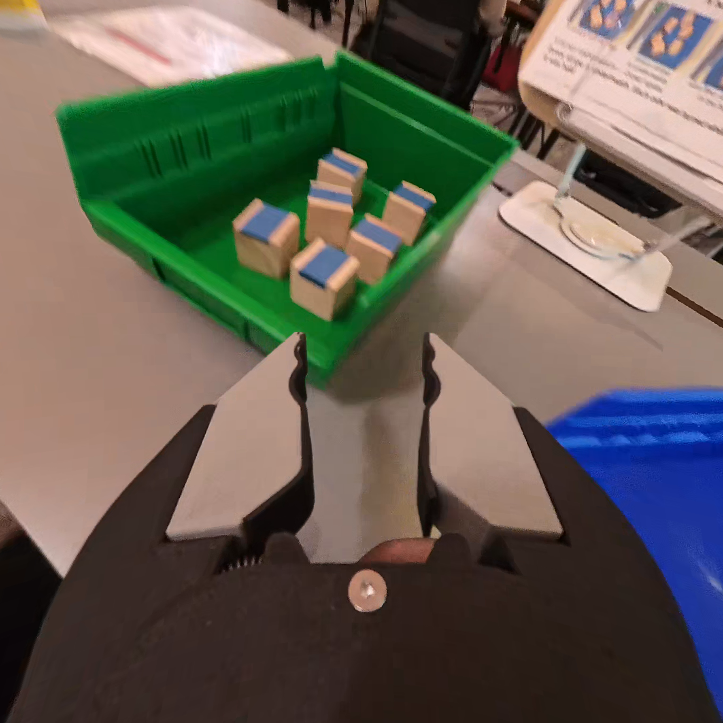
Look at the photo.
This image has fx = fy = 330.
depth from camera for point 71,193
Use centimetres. About 29.4 centimetres
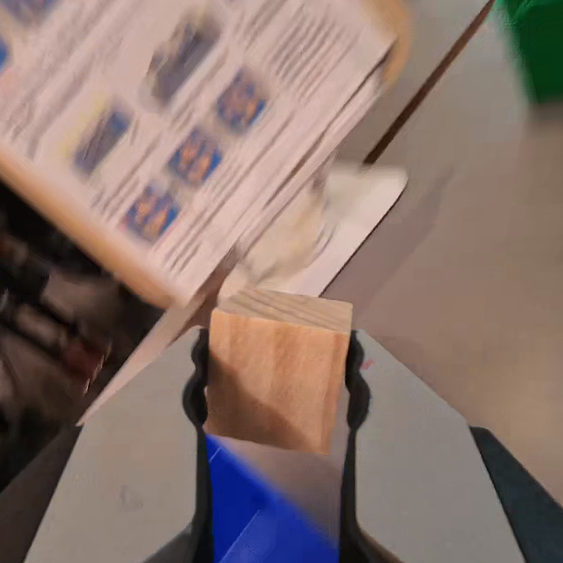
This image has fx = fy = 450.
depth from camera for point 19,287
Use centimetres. About 231.6 centimetres
